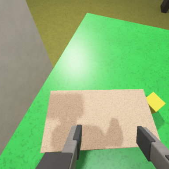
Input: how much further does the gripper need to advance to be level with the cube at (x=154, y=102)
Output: 12.3 centimeters
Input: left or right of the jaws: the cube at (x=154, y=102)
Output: right
